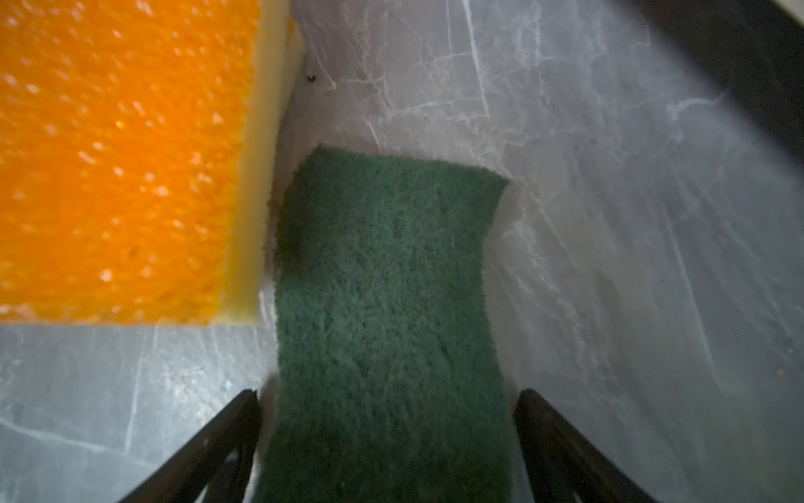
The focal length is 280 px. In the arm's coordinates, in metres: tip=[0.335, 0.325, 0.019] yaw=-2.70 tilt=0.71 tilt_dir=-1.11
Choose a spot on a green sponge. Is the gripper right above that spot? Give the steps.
Green sponge: at (425, 455)
Where the gripper would land: (389, 405)
Gap right in the picture ≈ 0.011 m
Gap up in the picture ≈ -0.007 m
Picture right, in the arm's axes = (cos(yaw), sin(yaw)) = (cos(-2.70), sin(-2.70)) = (-0.904, -0.427)
Picture up, in the arm's axes = (-sin(yaw), cos(yaw)) = (0.427, -0.904)
Move = gap right · picture right + gap up · picture up = 0.011 · (-0.904, -0.427) + (-0.007) · (0.427, -0.904) = (-0.013, 0.002) m
Goal = tip + move = (0.335, 0.325) + (-0.013, 0.002) = (0.322, 0.327) m
Length of the move = √((-0.013)² + 0.002²) = 0.013 m
Lined up (within 0.02 m)? 0.013 < 0.02, so yes
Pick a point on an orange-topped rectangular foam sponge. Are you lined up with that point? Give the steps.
Orange-topped rectangular foam sponge: at (140, 95)
Where the gripper would land: (389, 405)
Gap right in the picture ≈ -0.046 m
Gap up in the picture ≈ 0.065 m
Picture right, in the arm's axes = (cos(yaw), sin(yaw)) = (cos(-2.70), sin(-2.70)) = (-0.904, -0.427)
Picture up, in the arm's axes = (-sin(yaw), cos(yaw)) = (0.427, -0.904)
Move = gap right · picture right + gap up · picture up = -0.046 · (-0.904, -0.427) + 0.065 · (0.427, -0.904) = (0.069, -0.039) m
Goal = tip + move = (0.335, 0.325) + (0.069, -0.039) = (0.404, 0.286) m
Length of the move = √(0.069² + (-0.039)²) = 0.079 m
Lined up (within 0.02 m)? 0.079 ≥ 0.02, so no
